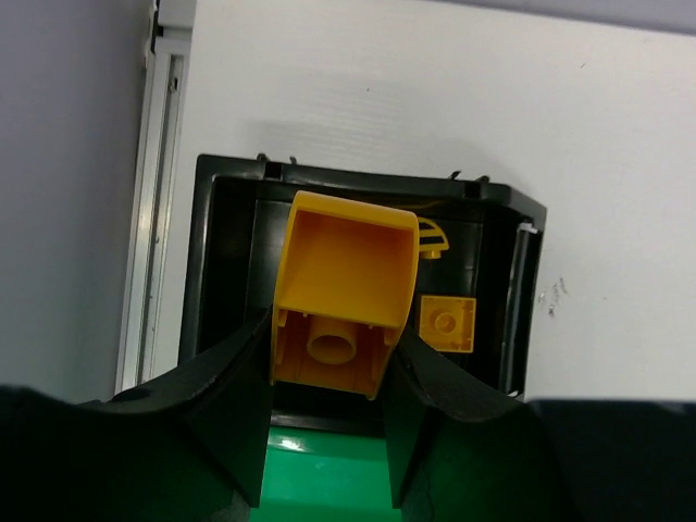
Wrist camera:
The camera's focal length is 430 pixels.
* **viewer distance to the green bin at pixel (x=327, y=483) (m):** 0.271
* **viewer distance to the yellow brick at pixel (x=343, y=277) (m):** 0.112
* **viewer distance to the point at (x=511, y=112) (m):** 0.263
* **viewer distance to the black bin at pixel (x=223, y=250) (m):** 0.212
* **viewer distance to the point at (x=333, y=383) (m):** 0.129
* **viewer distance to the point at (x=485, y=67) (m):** 0.262
